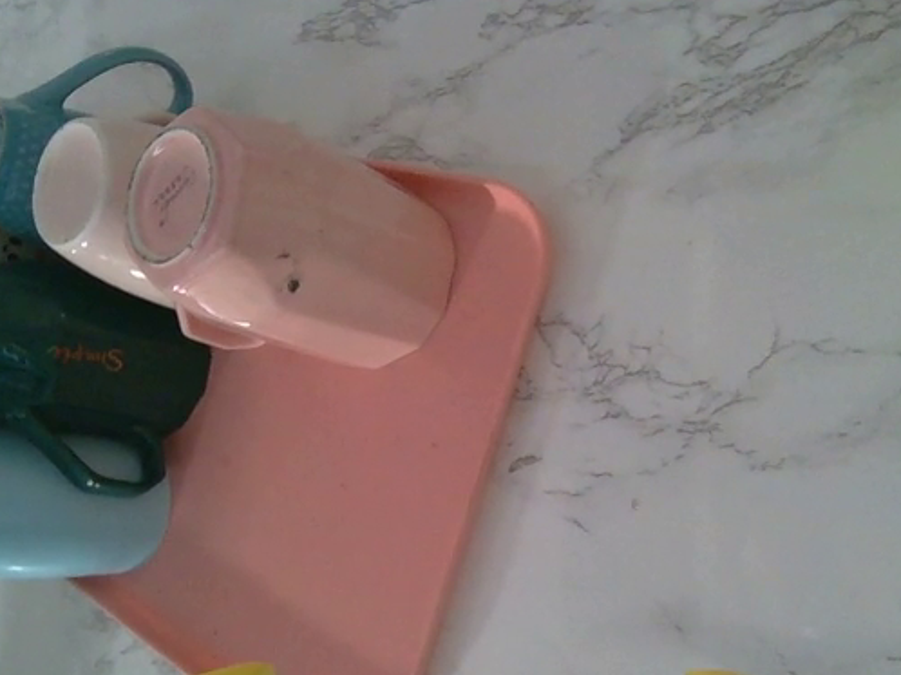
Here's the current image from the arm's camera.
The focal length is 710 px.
Would a person carrying the pink mug seen at (272, 239) over to the dark mug seen at (44, 348) have to move it toward the right or the left side of the photo?
(A) left (B) right
A
To place the pink tray seen at (328, 480) at the dark mug seen at (44, 348), which direction across the image would it travel, left or right?
(A) left (B) right
A
At a 3.2 centimeters opening, is the pink mug seen at (272, 239) too wide for the gripper fingers?
(A) No (B) Yes
B
Which way in the image, up or down, should the robot move the dark mug seen at (44, 348) to put it at the pink mug seen at (272, 239)?
(A) up (B) down
A
Image-space vertical direction needed to move the dark mug seen at (44, 348) onto the pink tray seen at (328, 480): up or down?
(A) down (B) up
A
